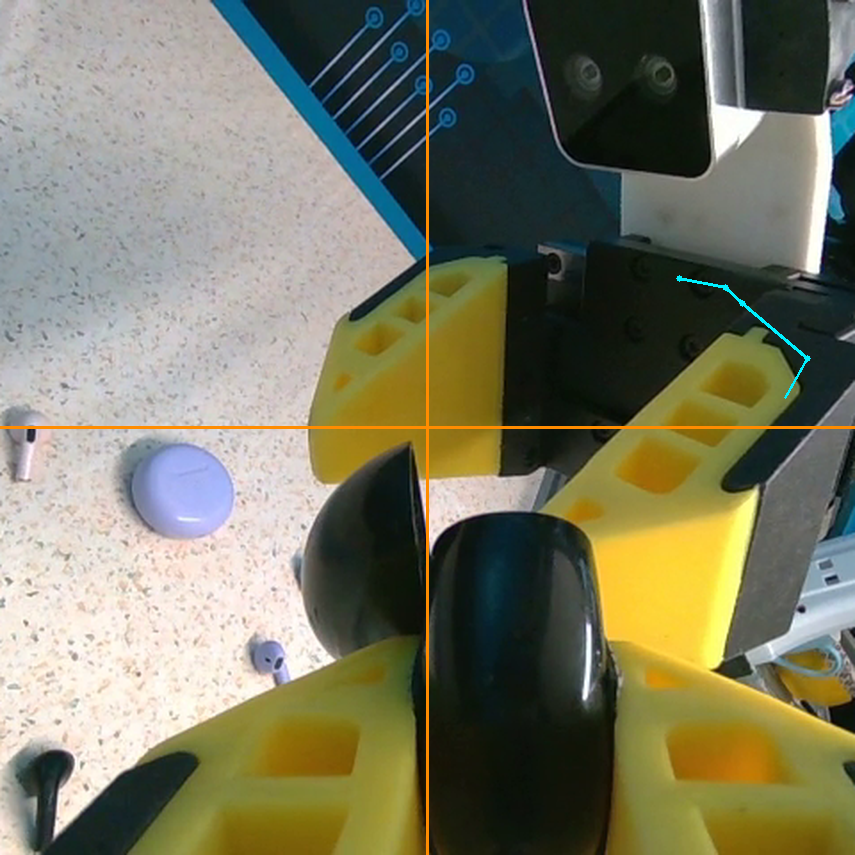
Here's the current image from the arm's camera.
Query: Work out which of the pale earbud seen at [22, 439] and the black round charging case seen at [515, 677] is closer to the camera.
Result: The black round charging case
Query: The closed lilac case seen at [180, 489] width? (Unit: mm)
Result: 48mm
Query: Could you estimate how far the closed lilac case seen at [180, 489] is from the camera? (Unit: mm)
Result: 335mm
